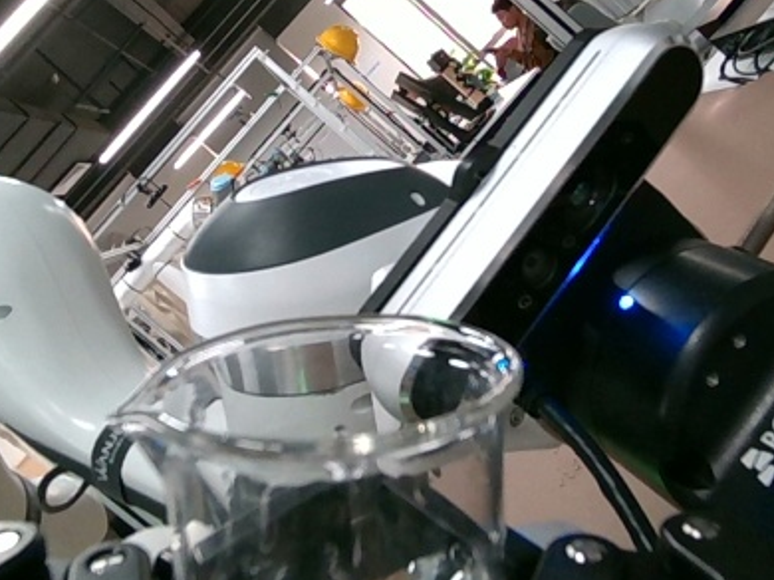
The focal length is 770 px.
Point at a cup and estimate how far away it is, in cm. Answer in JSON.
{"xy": [322, 449], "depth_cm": 9.0}
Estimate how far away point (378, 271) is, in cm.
28.0
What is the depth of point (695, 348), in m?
0.19
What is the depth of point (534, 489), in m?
0.79
